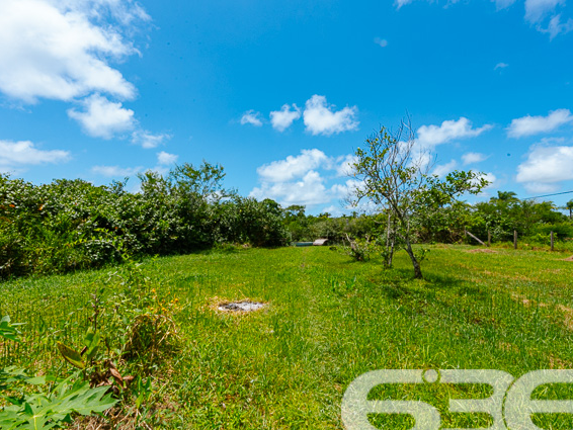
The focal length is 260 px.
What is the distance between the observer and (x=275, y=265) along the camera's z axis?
12.1 metres

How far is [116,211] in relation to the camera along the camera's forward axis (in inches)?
532

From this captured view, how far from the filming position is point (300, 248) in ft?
85.3

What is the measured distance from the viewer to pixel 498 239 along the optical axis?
29.0m

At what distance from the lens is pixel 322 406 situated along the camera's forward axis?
243 centimetres

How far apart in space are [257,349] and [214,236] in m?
20.3

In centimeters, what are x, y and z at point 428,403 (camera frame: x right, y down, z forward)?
(135, 179, 235)

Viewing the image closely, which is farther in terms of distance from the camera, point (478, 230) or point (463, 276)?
point (478, 230)

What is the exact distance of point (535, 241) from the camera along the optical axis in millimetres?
25033

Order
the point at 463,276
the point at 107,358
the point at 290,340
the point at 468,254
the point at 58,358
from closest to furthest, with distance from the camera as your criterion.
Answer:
the point at 107,358 → the point at 58,358 → the point at 290,340 → the point at 463,276 → the point at 468,254

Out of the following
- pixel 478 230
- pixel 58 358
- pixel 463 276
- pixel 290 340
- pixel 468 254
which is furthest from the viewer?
pixel 478 230

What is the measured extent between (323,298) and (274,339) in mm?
2572

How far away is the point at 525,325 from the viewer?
428cm

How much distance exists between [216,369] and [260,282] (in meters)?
4.86

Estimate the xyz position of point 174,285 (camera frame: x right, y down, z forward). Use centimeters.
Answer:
(-274, 177, 649)

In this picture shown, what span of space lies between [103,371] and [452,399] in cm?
322

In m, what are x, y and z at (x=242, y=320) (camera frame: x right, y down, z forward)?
(-0.74, 1.82, 4.43)

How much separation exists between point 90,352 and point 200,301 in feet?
11.2

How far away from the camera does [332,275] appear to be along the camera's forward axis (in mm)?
8718

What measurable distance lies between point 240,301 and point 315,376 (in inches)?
125

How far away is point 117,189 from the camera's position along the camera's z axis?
17.7m

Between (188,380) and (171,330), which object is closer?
(188,380)

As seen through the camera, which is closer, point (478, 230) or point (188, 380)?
point (188, 380)
